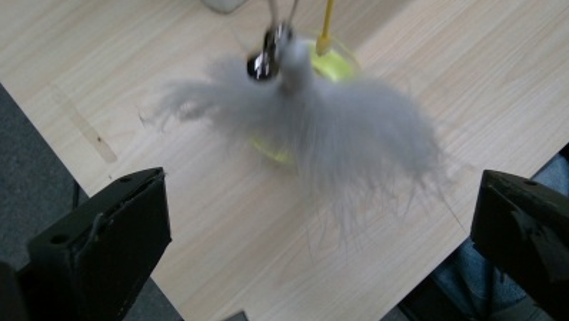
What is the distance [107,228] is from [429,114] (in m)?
0.244

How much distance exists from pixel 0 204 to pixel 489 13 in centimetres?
120.4

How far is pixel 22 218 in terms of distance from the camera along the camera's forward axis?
89.3 centimetres

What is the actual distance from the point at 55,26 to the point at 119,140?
0.119 m

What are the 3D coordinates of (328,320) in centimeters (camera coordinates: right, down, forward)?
(3.3, 12.0, 22.9)

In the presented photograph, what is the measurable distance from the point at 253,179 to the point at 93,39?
0.184 meters

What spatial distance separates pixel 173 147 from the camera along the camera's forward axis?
0.252m

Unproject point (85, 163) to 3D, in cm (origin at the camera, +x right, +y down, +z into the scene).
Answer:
(-16.1, 0.2, 25.3)

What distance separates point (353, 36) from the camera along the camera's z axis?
0.258 meters

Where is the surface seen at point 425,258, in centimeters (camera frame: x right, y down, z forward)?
(10.7, 7.5, 23.2)

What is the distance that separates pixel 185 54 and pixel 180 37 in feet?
0.053

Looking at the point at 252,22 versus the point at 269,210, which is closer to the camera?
the point at 269,210

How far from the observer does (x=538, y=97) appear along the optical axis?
0.806 ft

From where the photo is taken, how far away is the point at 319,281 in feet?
0.764

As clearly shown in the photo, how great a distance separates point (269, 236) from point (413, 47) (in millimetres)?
194

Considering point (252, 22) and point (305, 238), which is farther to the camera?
point (252, 22)

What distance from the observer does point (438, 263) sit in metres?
0.232

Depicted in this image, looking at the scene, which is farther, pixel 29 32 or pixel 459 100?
pixel 29 32

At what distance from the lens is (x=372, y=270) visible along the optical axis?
0.763 feet

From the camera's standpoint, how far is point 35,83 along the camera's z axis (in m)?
0.264

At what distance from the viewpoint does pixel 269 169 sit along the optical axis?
0.807 ft
